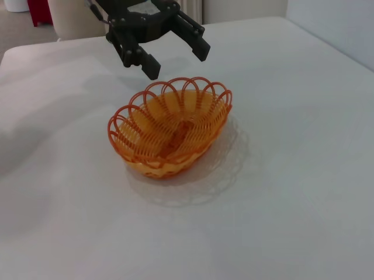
| depth reading for the spot at pixel (235,183) | 36 cm |
| range the spot at pixel (78,182) to the spot at pixel (41,130) | 12 cm |
| the spot at pixel (78,182) distance from lens | 37 cm |
| range to the spot at pixel (40,218) | 33 cm |
